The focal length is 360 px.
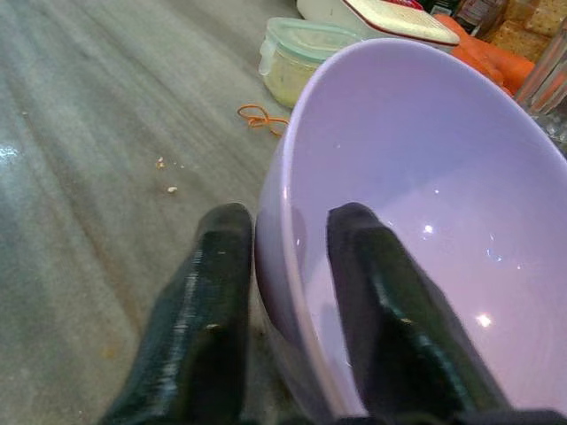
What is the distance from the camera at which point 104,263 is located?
13.8cm

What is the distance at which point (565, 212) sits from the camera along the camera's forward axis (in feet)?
0.497

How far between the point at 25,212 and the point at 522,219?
21.2 cm

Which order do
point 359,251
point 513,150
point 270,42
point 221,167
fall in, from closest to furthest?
point 359,251, point 513,150, point 221,167, point 270,42

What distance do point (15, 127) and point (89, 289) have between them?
0.335 feet

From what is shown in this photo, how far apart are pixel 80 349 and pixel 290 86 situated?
203 mm

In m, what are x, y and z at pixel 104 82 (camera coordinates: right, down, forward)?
(-0.109, -0.076, 0.220)

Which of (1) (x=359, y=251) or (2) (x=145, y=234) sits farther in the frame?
(2) (x=145, y=234)

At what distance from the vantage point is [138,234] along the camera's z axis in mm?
150

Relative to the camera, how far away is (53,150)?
17.1 centimetres

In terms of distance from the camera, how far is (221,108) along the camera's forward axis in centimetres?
23.2

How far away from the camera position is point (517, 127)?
151 mm

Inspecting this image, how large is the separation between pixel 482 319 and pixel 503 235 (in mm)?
39

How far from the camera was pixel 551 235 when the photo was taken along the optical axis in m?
0.155

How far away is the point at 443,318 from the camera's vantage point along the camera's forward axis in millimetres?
61

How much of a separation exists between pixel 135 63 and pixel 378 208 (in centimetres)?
19.4

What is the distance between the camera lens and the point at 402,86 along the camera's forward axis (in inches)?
5.41

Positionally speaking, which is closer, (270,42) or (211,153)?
(211,153)

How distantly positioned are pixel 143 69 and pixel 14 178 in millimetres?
121

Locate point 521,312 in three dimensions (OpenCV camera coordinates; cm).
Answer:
(10.3, 4.6, 15.5)

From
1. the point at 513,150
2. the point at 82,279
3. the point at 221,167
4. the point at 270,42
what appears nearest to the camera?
the point at 82,279

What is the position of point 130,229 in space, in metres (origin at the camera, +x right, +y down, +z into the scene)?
(-0.064, 0.010, 0.151)

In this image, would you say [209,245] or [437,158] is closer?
[209,245]
